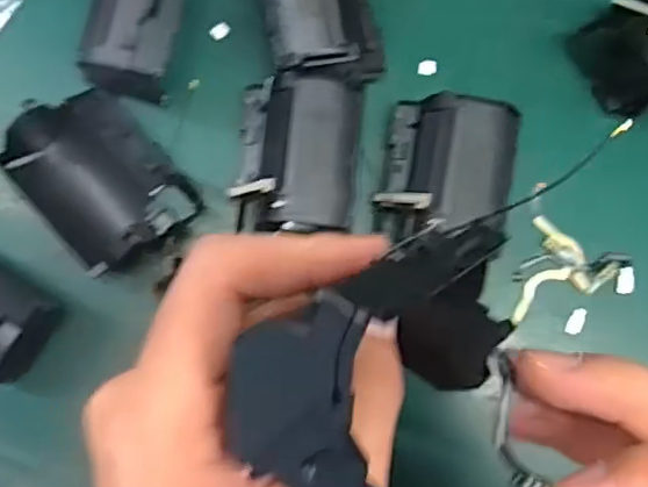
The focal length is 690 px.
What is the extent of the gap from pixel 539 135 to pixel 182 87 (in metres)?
0.168

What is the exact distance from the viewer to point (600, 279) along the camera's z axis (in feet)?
1.025

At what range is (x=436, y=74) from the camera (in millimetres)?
317

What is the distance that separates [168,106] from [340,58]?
8.2 cm

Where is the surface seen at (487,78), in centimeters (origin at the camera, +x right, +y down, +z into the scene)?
(7.6, -7.7, 31.9)

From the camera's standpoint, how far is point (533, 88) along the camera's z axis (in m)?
0.322

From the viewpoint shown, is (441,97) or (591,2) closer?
(441,97)

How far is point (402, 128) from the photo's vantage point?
30.0cm

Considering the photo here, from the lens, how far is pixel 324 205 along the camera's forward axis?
26.9cm

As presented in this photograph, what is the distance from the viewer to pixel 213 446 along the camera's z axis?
15.4cm

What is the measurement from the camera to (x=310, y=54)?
10.81 inches

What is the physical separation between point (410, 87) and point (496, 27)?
5.1 cm

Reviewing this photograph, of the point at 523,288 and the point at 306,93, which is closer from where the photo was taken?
the point at 306,93

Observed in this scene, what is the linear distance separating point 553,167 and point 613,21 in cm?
7.0

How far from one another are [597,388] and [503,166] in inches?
5.34

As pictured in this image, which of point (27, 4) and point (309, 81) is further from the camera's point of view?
point (27, 4)

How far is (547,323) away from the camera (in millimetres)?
311

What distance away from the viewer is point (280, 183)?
0.269m

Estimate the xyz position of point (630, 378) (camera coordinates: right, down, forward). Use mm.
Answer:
(71, 31, 162)

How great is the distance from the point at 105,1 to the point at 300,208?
0.372 ft

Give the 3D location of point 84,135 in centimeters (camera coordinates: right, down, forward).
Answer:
(-10.3, -4.6, 29.3)
